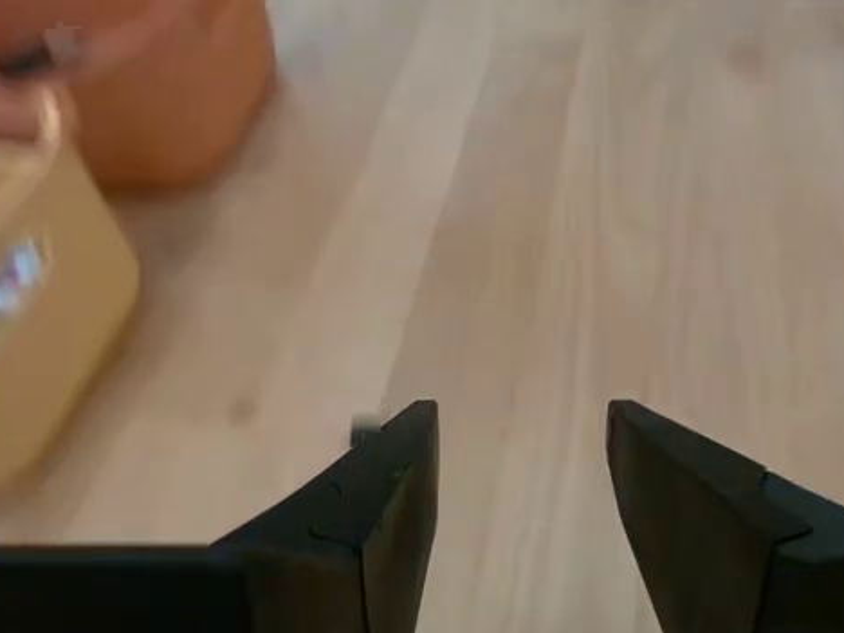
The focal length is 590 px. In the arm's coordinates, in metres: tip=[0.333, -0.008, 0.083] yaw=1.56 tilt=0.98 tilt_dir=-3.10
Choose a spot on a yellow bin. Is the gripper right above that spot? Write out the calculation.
Yellow bin: at (11, 258)
Going straight down, the gripper lands at: (527, 559)
Error right in the image ≈ -0.158 m
Error up in the image ≈ 0.077 m
Image right, in the arm's axes = (cos(yaw), sin(yaw)) = (cos(1.56), sin(1.56)) = (0.011, 1.000)
Image up, in the arm's axes = (-sin(yaw), cos(yaw)) = (-1.000, 0.011)
Move = error right * image right + error up * image up = -0.158 * (0.011, 1.000) + 0.077 * (-1.000, 0.011) = (-0.079, -0.157) m
Goal = tip + move = (0.333, -0.008) + (-0.079, -0.157) = (0.254, -0.165) m
Distance to move = sqrt((-0.079)^2 + (-0.157)^2) = 0.176 m
Lined up (within 0.02 m)? 0.176 >= 0.02, so no
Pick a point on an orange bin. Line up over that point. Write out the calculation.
Orange bin: at (172, 73)
Going straight down, the gripper lands at: (527, 559)
Error right in the image ≈ -0.136 m
Error up in the image ≈ 0.178 m
Image right, in the arm's axes = (cos(yaw), sin(yaw)) = (cos(1.56), sin(1.56)) = (0.011, 1.000)
Image up, in the arm's axes = (-sin(yaw), cos(yaw)) = (-1.000, 0.011)
Move = error right * image right + error up * image up = -0.136 * (0.011, 1.000) + 0.178 * (-1.000, 0.011) = (-0.179, -0.134) m
Goal = tip + move = (0.333, -0.008) + (-0.179, -0.134) = (0.154, -0.142) m
Distance to move = sqrt((-0.179)^2 + (-0.134)^2) = 0.224 m
Lined up already (within 0.02 m)? 0.224 >= 0.02, so no
